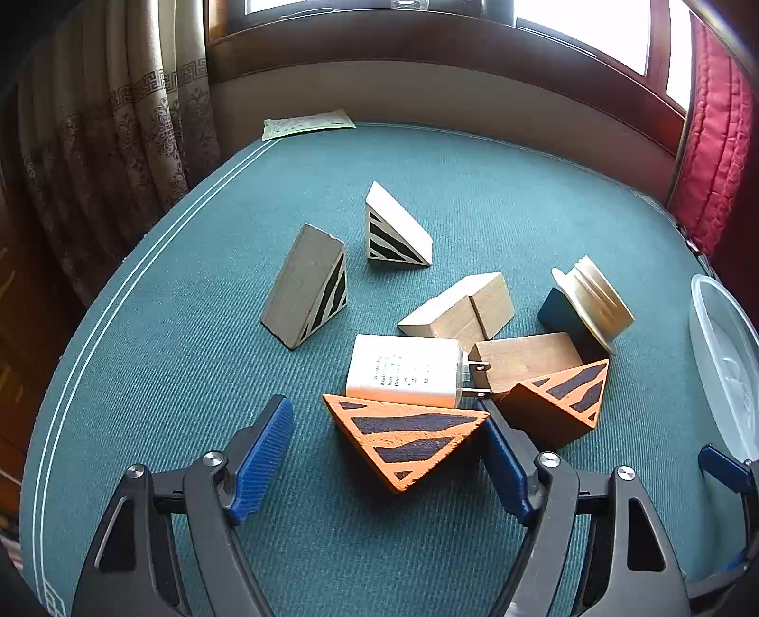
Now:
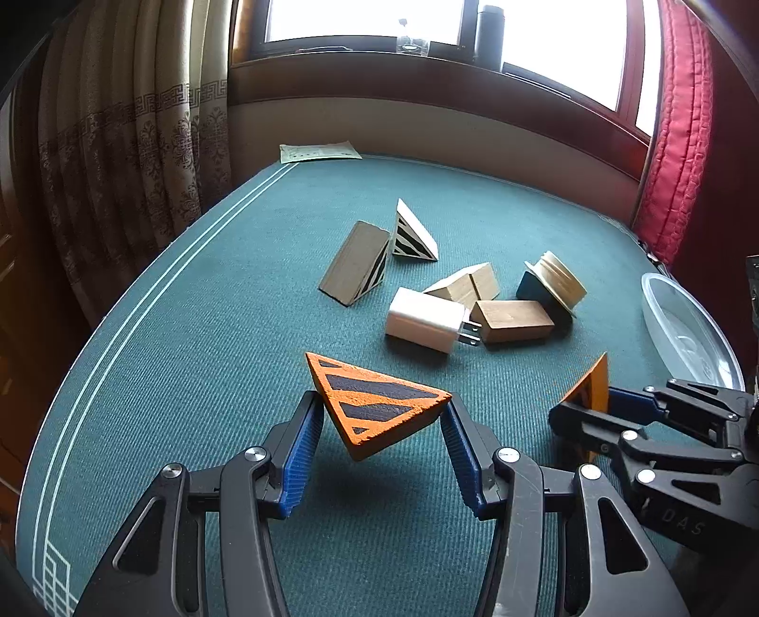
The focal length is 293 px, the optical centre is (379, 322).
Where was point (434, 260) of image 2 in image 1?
[426, 265]
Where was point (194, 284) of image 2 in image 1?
[135, 316]
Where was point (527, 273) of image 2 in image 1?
[554, 290]
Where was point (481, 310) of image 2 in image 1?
[481, 358]
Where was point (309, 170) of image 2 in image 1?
[288, 147]
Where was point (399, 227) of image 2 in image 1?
[371, 223]
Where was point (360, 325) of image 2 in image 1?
[305, 381]
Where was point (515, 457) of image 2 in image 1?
on the gripper
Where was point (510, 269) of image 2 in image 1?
[531, 274]
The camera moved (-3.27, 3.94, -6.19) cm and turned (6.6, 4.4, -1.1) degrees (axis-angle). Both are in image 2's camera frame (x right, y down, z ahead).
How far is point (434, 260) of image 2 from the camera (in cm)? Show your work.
Same point in image 1: (426, 265)
Lens distortion: small
Without the rotation = (426, 265) rotated by (-6.6, -4.4, 1.1) degrees = (403, 300)
Disparity in y = 300 - 260 = 40 px
Pixels from centre = 300 - 322 = -22 px
Depth = (focal length * move down - pixels from centre * move ahead) / disparity = (293 * 3.94 - (-22) * (-6.19)) / 40 = (1154.42 - 136.18) / 40 = 1018.24 / 40 = 25.5 cm
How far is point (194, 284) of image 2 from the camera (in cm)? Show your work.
Same point in image 1: (135, 316)
Lens distortion: too large to triangulate
Depth by eye ~ 19.8 cm
